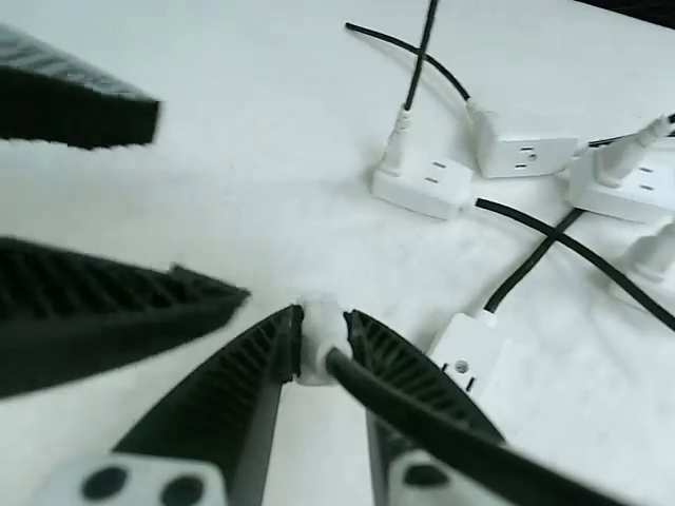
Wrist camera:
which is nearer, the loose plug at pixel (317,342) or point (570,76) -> the loose plug at pixel (317,342)
